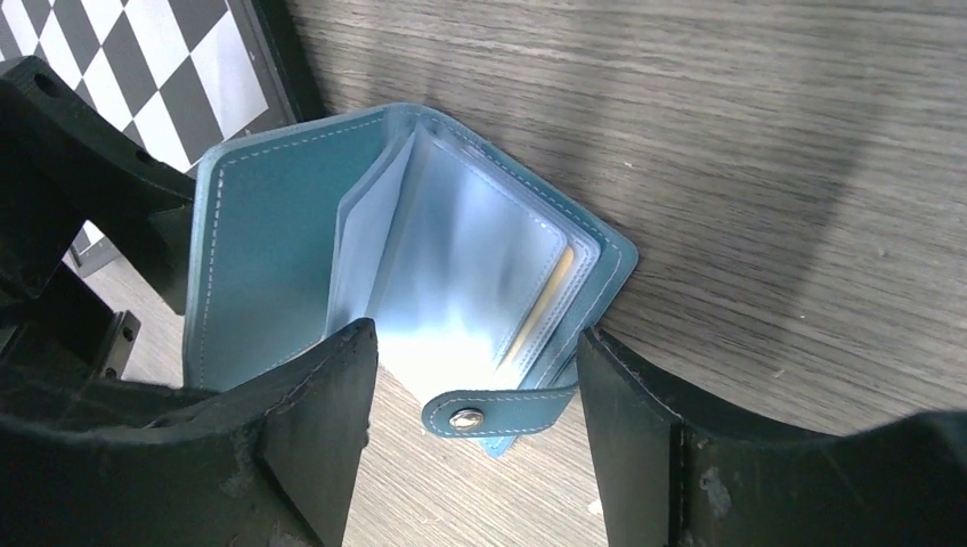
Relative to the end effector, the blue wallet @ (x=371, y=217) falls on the left.
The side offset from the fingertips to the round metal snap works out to 2 mm to the left.
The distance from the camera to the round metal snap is 138 mm.
